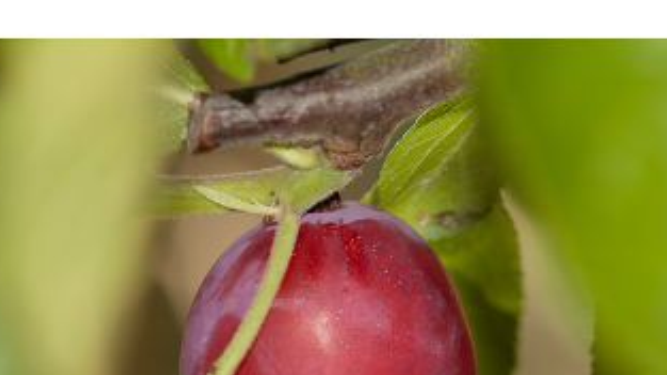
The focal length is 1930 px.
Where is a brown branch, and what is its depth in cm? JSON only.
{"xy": [333, 103], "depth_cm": 21.0}
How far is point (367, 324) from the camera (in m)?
0.23
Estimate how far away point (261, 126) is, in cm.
20.8
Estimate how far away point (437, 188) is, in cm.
25.5
